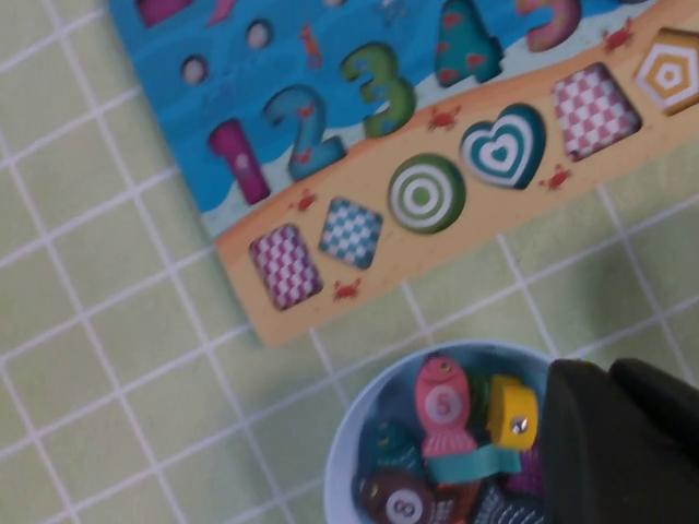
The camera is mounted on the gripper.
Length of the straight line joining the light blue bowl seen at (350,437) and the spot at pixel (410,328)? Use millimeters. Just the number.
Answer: 60
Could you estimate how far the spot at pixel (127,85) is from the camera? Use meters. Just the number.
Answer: 0.33
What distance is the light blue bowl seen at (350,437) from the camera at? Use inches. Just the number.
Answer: 11
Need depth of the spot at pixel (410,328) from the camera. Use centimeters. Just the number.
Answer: 32
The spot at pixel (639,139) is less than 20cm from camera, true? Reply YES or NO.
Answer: NO
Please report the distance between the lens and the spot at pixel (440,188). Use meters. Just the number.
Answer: 0.31
